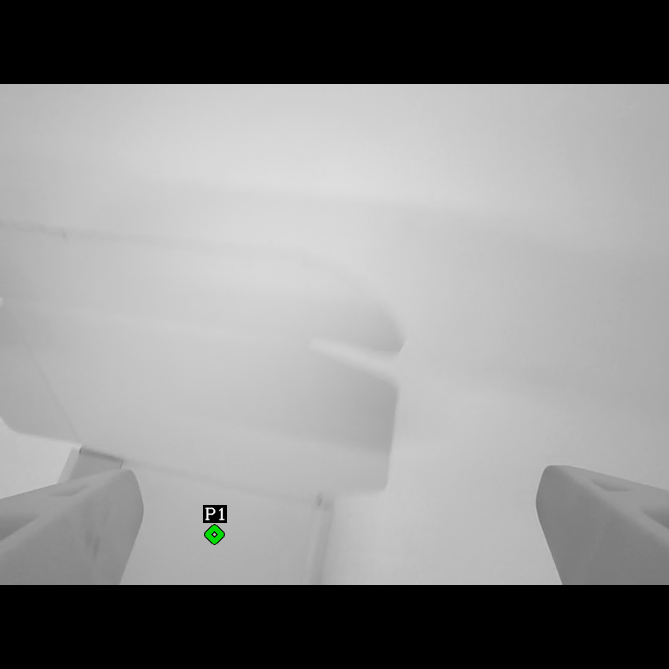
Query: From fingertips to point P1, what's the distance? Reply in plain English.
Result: Measured at the fingertips, my distance to point P1 is 190mm.
